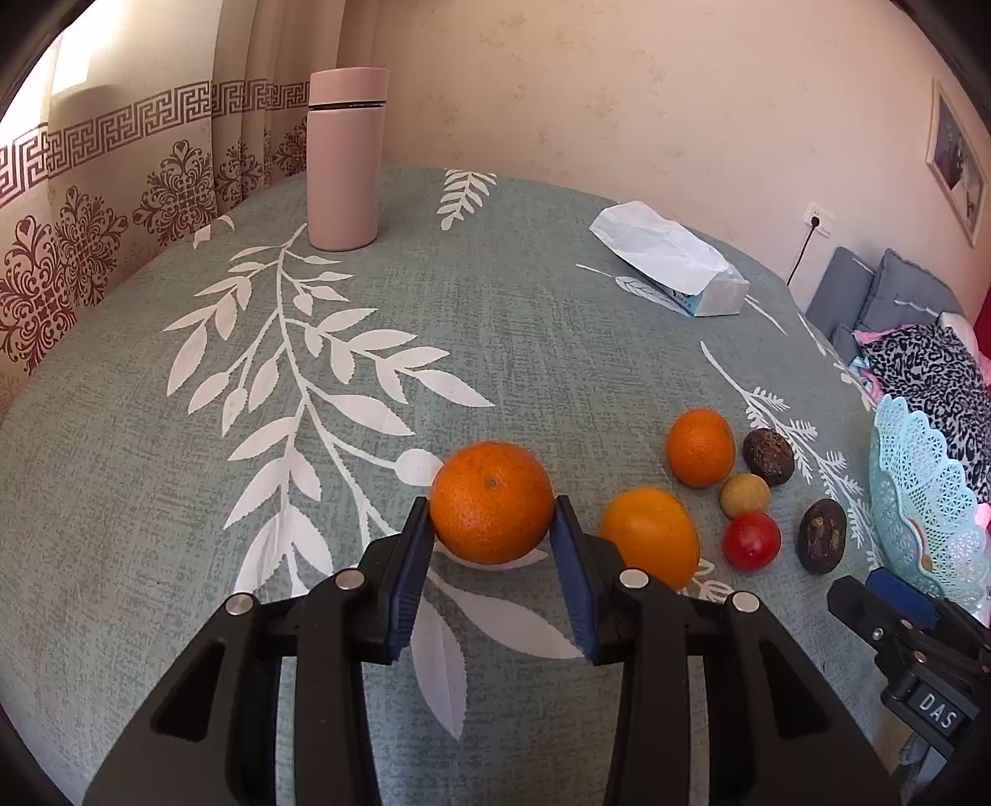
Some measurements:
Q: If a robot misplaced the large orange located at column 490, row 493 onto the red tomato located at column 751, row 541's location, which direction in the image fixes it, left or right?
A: left
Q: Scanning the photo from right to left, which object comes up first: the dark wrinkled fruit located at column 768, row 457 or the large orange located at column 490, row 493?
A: the dark wrinkled fruit
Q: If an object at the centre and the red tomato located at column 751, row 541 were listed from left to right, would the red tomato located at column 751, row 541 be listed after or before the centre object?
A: after
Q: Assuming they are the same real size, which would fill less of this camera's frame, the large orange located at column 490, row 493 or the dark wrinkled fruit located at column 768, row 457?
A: the dark wrinkled fruit
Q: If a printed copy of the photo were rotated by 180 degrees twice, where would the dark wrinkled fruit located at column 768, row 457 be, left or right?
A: right
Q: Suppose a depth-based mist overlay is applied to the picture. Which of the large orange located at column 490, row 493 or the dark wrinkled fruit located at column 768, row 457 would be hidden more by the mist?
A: the dark wrinkled fruit
